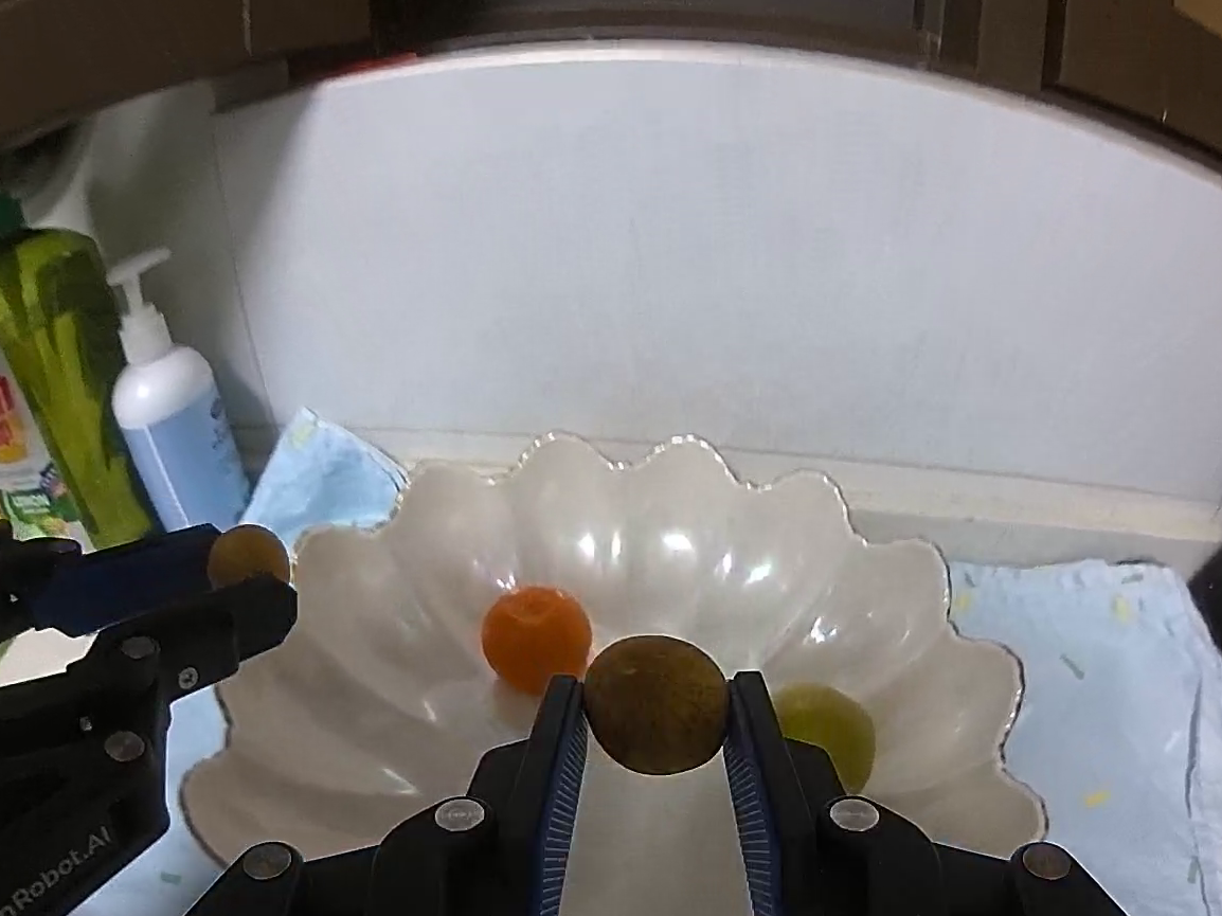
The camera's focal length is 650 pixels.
### If you stood in front of the camera looking at it, would the green fruit @ (818, 715) be on your right?
no

### Is the green fruit @ (818, 715) closer to the right or left edge of the photo?
right

